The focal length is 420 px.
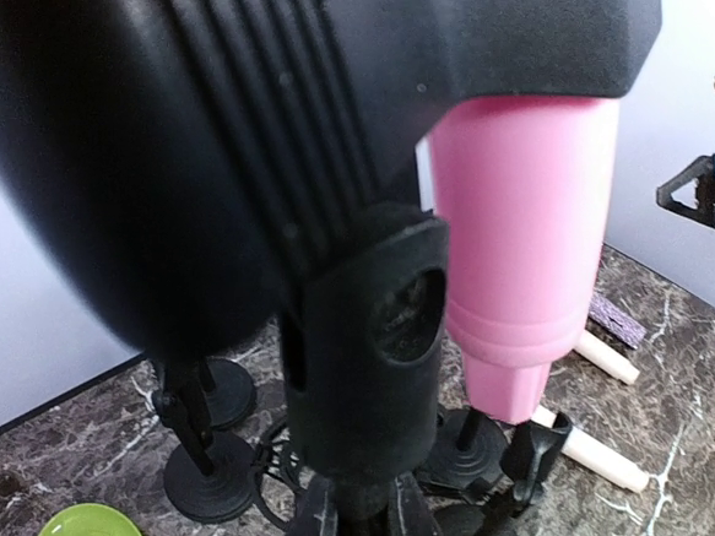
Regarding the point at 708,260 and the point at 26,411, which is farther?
the point at 708,260

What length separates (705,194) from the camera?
0.949ft

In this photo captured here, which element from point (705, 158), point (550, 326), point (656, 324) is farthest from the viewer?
point (656, 324)

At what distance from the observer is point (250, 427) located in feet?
1.516

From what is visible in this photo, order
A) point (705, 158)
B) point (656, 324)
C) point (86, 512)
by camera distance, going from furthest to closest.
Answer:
point (656, 324) > point (86, 512) > point (705, 158)

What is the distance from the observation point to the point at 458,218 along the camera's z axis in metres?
0.073

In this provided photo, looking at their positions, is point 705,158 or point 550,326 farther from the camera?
point 705,158

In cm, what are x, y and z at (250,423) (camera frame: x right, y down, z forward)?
(-12.6, 18.5, 46.5)

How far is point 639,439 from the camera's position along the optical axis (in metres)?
0.420

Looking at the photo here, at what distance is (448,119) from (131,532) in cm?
46.9

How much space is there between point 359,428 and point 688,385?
659 mm

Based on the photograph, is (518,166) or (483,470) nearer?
(518,166)

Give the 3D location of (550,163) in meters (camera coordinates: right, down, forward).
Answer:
(0.031, -0.017, 0.061)

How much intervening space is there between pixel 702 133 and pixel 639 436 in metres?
0.552

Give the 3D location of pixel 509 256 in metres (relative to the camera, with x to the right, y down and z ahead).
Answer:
(0.027, -0.002, 0.071)

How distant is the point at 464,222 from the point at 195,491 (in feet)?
1.411

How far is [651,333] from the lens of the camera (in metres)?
0.561

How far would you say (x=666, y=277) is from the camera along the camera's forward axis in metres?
0.718

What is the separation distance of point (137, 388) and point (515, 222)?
1.840 ft

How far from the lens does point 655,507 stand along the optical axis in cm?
34.5

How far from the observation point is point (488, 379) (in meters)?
0.094

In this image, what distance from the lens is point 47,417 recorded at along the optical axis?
440 mm
